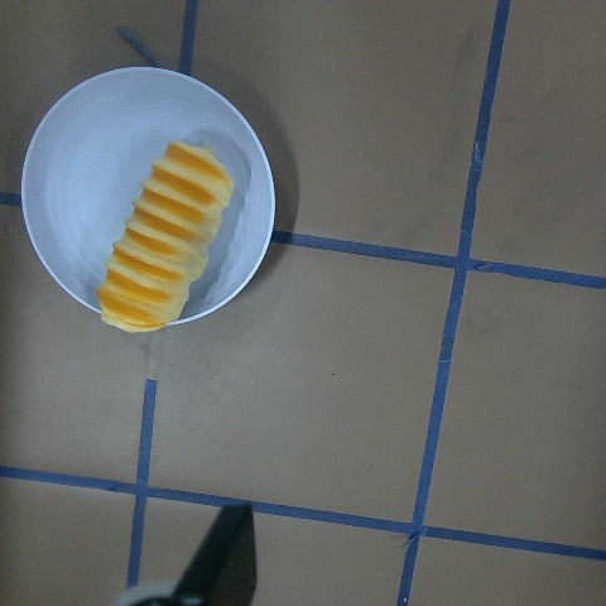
Q: Hey, is the bread near (167, 237) within 30in of your fingertips right now? True or false?
A: True
